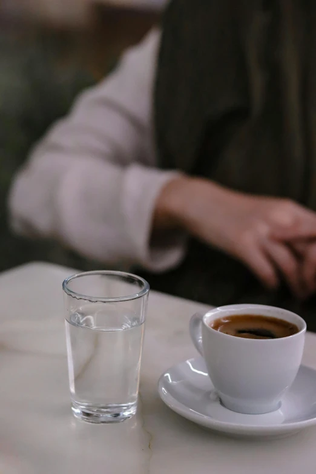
the sweater sleeve width (cm): 20
the drinking glass at pixel x=105, y=343 width (cm): 5
the white espresso cup width (cm): 7
Euclidean distance the sleeve cuff at pixel x=142, y=218 to the glass rim at pixel x=105, y=298 (cm): 55
the glass rim at pixel x=105, y=298 tip-to-tip length (cm): 6
approx. length of the sleeve cuff (cm): 15
